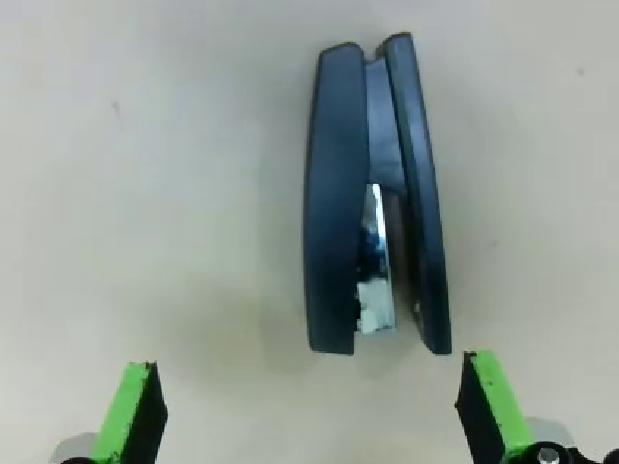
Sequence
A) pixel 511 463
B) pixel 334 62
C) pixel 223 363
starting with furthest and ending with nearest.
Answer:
1. pixel 223 363
2. pixel 334 62
3. pixel 511 463

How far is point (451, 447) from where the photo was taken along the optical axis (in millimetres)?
241

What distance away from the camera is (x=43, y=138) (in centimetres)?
19.9

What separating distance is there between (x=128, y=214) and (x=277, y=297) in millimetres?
70

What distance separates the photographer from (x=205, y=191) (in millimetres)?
208

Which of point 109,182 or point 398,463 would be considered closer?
point 109,182

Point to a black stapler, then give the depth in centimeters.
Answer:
(375,218), 19.2 centimeters

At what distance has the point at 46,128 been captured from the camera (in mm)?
198

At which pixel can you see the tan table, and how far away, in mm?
(31, 94), 195 mm

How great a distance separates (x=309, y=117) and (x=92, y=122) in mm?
87

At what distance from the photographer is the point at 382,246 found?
19.5 centimetres

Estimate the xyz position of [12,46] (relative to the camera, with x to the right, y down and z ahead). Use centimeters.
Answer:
(-12.3, -7.9, 18.9)

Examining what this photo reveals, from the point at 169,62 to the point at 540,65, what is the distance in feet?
0.504

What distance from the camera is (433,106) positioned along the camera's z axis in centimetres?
20.7

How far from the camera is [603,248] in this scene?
0.225 metres

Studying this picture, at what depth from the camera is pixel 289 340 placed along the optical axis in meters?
0.224

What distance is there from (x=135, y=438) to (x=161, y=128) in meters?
0.128

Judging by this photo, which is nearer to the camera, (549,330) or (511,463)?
(511,463)

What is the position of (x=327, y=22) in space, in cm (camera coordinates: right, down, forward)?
(0.8, -8.2, 19.7)
